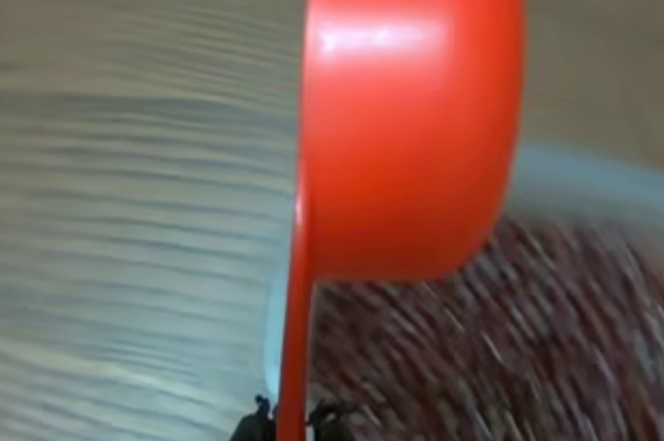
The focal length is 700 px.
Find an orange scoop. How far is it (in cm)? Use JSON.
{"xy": [410, 108], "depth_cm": 9.5}
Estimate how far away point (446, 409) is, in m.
0.259
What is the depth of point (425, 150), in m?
0.096
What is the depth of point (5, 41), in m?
0.315
